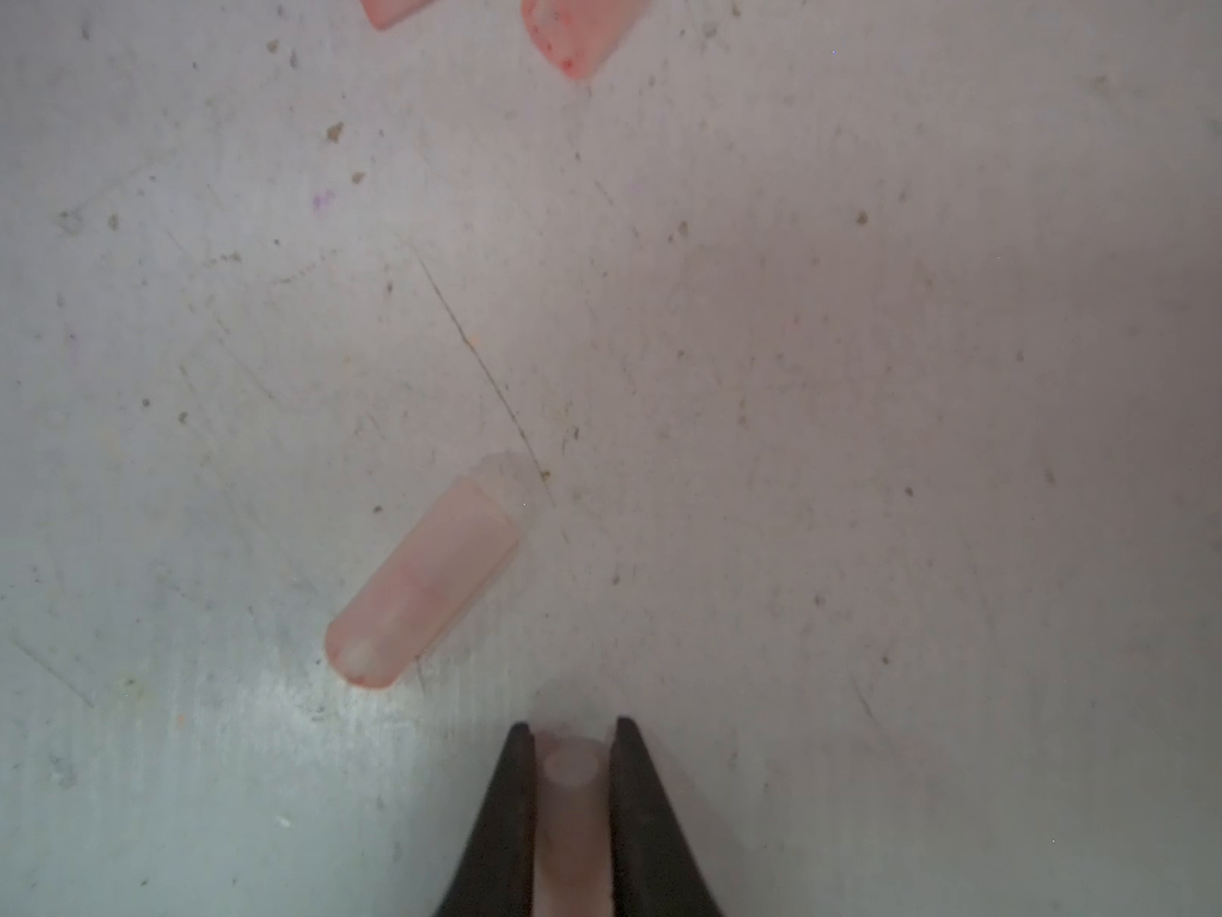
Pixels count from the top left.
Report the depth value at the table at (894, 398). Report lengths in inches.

3.9 in

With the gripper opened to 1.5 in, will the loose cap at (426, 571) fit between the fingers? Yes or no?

yes

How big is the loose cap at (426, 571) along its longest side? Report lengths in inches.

1.7 in

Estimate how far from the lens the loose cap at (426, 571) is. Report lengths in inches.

3.7 in

